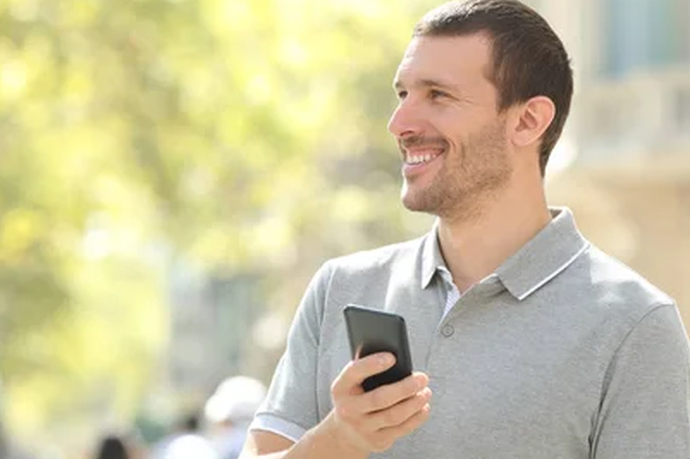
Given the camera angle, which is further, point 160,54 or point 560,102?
point 160,54

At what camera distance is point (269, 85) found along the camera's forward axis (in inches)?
1278

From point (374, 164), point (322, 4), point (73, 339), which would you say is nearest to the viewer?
point (322, 4)

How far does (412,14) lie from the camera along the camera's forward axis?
43.1 metres

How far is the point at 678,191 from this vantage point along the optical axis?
30.1m

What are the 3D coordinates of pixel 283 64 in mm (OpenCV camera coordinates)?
(-882, -2352, 34745)

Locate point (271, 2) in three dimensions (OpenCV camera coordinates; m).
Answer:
(-0.95, -2.92, 31.38)

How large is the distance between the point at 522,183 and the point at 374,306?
0.33 meters

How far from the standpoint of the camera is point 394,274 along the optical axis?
4247 mm

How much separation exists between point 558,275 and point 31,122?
33439mm

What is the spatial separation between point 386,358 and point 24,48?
24733mm

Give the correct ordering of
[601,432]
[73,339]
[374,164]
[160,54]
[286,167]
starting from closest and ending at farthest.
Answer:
[601,432], [160,54], [286,167], [374,164], [73,339]

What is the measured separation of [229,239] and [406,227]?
10.9m

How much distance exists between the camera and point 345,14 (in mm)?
42256

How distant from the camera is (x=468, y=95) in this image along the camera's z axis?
408 cm

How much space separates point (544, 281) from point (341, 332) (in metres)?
0.36

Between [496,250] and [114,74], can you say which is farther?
[114,74]

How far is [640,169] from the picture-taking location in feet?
93.0

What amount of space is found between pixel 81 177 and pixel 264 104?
39.2 feet

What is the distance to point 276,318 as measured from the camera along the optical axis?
71.4 metres

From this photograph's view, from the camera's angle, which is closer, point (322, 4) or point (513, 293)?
point (513, 293)

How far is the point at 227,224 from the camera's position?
38.9 m

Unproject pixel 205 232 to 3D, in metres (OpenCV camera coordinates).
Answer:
(-2.18, 0.05, 38.15)
